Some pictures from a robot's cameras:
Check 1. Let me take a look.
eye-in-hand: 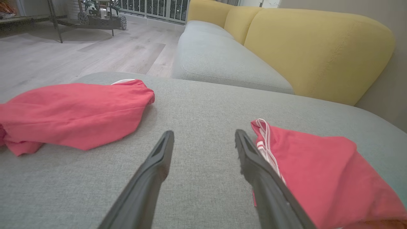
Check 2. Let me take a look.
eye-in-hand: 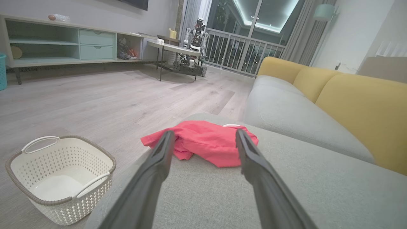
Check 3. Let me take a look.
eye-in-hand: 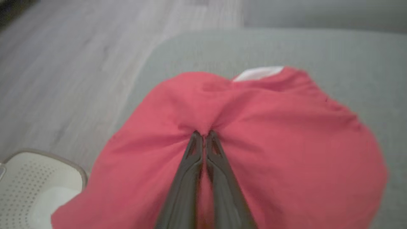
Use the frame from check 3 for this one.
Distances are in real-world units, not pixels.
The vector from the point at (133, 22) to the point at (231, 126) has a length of 47 inches.
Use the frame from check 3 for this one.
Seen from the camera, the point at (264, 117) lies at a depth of 4 inches.
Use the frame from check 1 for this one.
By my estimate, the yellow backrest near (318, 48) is 27 inches from the camera.
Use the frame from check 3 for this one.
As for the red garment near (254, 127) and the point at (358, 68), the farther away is the point at (358, 68).
